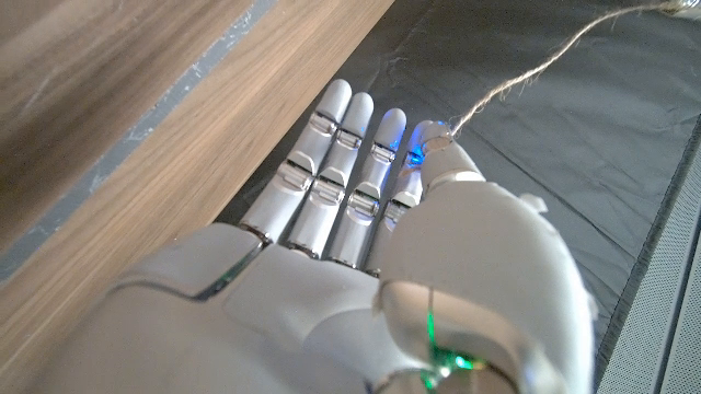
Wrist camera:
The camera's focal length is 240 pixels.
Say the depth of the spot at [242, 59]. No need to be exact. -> 10 inches
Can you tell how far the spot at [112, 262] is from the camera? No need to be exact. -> 11 inches
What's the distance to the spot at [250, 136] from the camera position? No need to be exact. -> 15 inches
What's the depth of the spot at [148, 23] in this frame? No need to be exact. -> 6 inches
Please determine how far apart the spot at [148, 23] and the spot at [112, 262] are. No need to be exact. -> 10 inches
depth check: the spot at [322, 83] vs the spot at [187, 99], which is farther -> the spot at [322, 83]
